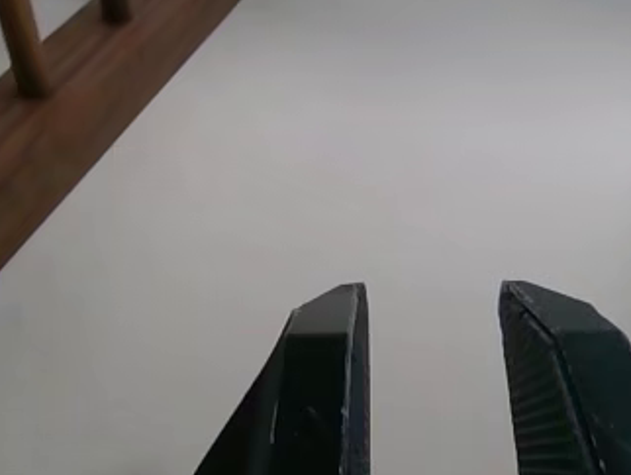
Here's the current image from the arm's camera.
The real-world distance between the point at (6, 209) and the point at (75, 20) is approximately 6.5 cm.
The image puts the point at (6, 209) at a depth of 17.0 cm.
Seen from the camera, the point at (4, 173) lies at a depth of 16.9 cm.
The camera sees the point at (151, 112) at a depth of 21.6 cm.
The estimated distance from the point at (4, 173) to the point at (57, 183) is 1.9 cm.
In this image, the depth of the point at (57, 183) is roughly 18.7 cm.
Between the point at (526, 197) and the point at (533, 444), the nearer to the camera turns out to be the point at (533, 444).
